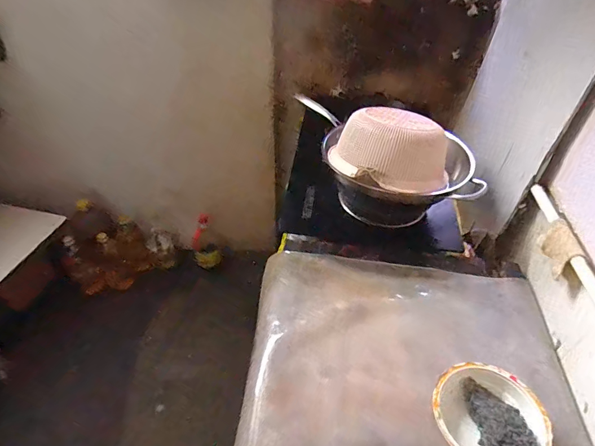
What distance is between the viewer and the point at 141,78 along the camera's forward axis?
130.9 centimetres

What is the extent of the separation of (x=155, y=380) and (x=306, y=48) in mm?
1284

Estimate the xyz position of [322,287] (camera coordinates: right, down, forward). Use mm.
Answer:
(49, 128, 775)

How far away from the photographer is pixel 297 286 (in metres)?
0.764

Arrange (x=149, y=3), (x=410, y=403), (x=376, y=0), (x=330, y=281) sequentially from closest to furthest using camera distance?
(x=410, y=403) → (x=330, y=281) → (x=149, y=3) → (x=376, y=0)

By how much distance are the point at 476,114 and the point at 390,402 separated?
0.896 m

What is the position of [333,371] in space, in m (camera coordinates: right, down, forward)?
(0.060, 0.245, 0.639)

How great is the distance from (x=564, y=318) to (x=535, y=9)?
2.388 feet

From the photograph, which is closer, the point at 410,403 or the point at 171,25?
the point at 410,403

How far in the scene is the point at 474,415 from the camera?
0.564 metres

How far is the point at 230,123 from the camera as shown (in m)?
1.656

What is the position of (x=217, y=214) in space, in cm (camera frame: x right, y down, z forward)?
(-35.8, -3.5, 180.9)

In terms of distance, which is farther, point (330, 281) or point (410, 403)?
point (330, 281)

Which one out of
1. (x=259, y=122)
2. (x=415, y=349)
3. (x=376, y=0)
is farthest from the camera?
(x=259, y=122)

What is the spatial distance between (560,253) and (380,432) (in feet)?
1.394

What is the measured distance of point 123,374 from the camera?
1212mm

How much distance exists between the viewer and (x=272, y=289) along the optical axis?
2.477 ft

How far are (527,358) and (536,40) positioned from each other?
0.740 meters

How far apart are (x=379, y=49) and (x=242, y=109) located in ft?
1.875

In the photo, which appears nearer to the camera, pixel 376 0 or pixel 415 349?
pixel 415 349

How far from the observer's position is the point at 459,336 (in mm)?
709

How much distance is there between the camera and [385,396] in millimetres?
609

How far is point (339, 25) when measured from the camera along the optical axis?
1.419 meters
